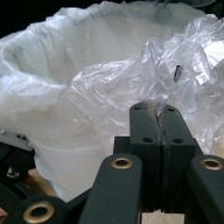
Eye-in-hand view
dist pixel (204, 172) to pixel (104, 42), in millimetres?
317 mm

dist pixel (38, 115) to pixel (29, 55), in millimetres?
110 mm

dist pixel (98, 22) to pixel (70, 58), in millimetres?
67 mm

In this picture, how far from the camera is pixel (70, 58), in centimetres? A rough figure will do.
34 cm

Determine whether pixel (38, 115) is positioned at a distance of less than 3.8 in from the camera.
no

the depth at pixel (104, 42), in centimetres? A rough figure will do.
36 cm

